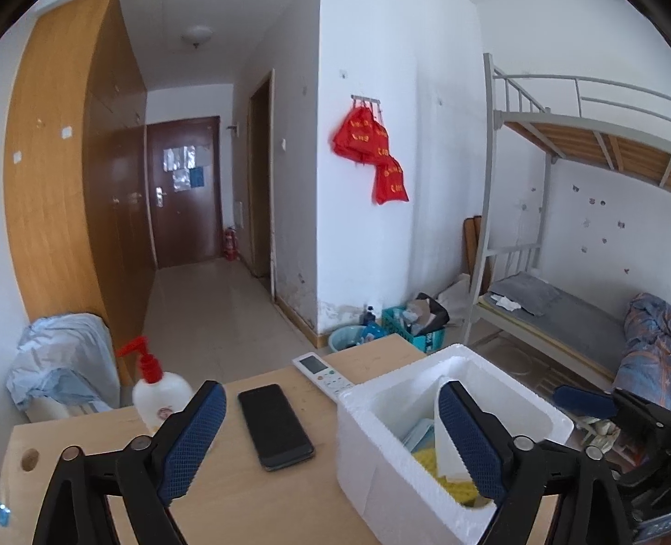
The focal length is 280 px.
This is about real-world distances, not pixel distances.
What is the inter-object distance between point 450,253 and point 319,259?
1201mm

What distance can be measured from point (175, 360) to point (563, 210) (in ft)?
9.90

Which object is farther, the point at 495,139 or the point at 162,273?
the point at 162,273

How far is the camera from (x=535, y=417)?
0.659 ft

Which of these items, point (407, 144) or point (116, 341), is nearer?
point (116, 341)

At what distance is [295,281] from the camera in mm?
2007

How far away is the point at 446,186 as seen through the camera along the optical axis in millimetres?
1991

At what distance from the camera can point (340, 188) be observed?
1.58m

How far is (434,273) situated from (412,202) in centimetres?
65.0

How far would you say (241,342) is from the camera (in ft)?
6.21

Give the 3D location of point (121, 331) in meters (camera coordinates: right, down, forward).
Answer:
(-1.353, 0.329, 1.394)

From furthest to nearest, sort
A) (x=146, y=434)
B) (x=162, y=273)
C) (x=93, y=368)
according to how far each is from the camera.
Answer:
1. (x=162, y=273)
2. (x=93, y=368)
3. (x=146, y=434)

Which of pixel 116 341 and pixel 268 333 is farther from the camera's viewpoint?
pixel 268 333

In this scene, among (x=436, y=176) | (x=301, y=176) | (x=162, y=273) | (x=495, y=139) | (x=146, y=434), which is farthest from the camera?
(x=162, y=273)

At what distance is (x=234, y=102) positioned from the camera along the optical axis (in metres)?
3.11

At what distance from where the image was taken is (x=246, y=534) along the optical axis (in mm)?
207

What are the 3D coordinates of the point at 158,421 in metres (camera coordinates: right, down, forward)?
(-0.215, 0.173, 0.258)

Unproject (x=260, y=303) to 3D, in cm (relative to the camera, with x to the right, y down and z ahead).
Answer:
(-67.6, 27.2, 249.2)

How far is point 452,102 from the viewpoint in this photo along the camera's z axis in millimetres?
1786

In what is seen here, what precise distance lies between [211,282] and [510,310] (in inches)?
113.09

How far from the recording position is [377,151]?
1480 millimetres

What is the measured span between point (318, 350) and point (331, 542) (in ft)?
5.41

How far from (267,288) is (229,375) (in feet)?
4.41
